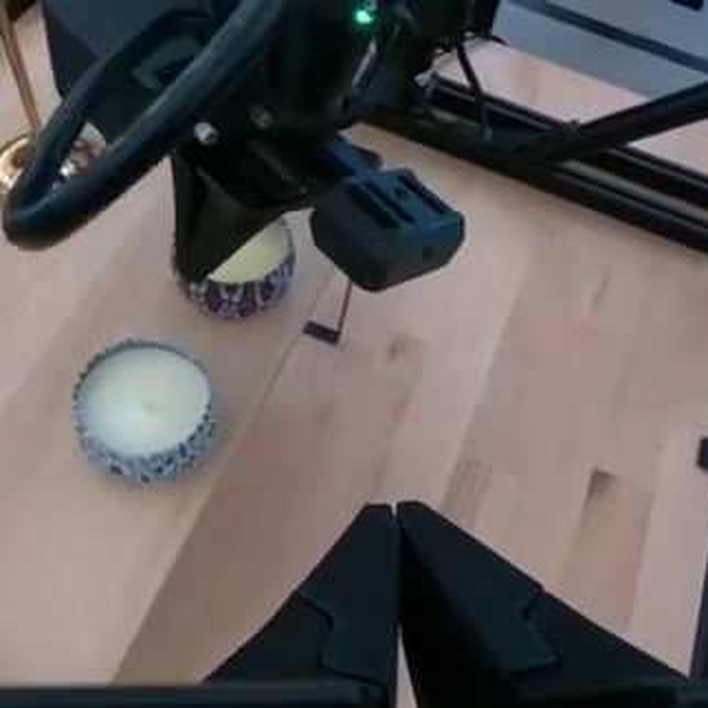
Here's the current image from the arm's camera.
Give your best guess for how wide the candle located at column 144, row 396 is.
0.060 meters
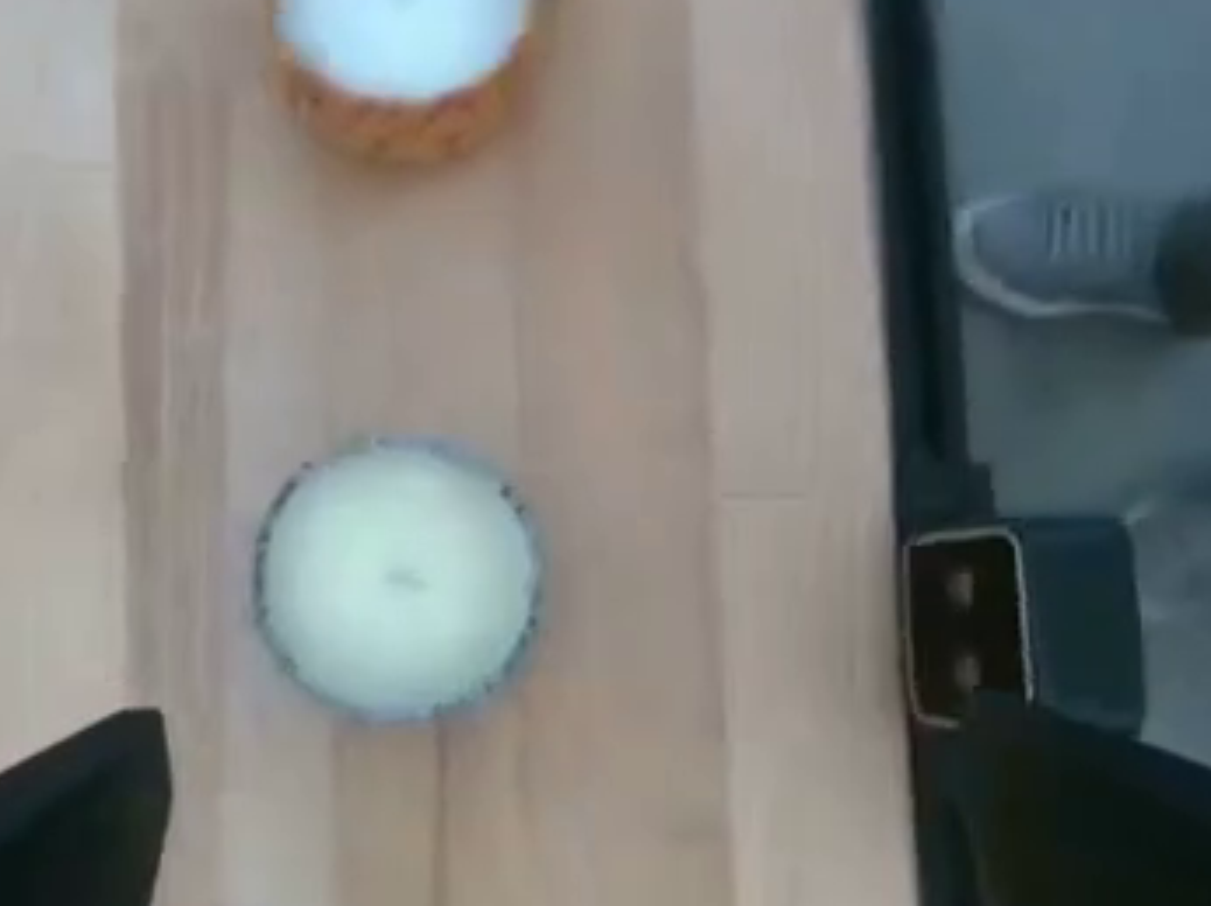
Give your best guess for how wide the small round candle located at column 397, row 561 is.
0.060 meters
